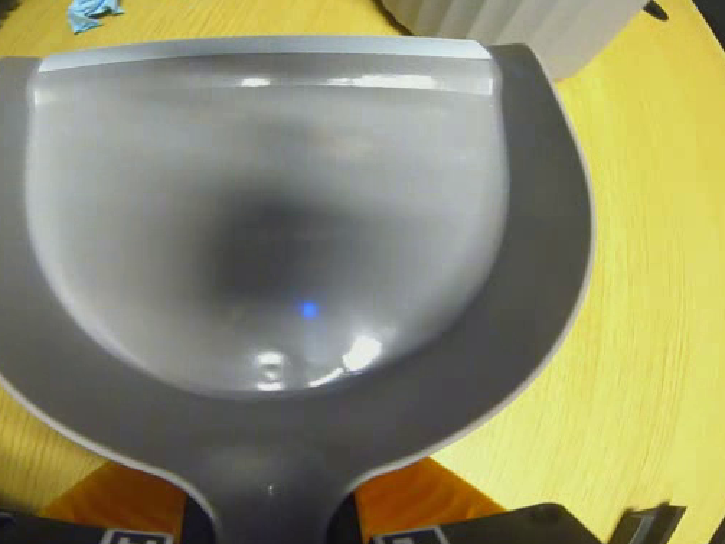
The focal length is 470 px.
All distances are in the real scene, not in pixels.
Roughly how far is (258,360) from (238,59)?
0.12m

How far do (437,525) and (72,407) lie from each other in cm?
9.8

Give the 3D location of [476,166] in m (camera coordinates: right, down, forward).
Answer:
(0.045, -0.044, 0.171)

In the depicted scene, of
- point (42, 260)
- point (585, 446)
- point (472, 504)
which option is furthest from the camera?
point (585, 446)

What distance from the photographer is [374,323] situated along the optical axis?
6.27 inches

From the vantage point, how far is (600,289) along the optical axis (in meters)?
0.24

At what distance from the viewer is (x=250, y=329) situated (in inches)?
5.99

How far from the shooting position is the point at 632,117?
294 mm

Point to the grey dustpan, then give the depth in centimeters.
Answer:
(265,220), 15.9 centimeters

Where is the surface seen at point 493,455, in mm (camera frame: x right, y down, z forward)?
(68, 102, 205)

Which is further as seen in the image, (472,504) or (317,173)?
(317,173)

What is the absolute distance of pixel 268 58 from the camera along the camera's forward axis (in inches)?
6.02

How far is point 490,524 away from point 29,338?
13.6cm

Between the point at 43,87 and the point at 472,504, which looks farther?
the point at 43,87

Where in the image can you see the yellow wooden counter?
[676,292]

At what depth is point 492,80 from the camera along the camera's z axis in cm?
17.4

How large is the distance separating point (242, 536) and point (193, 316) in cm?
8.6

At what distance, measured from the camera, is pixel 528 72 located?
0.16 metres

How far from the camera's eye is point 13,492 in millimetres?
153
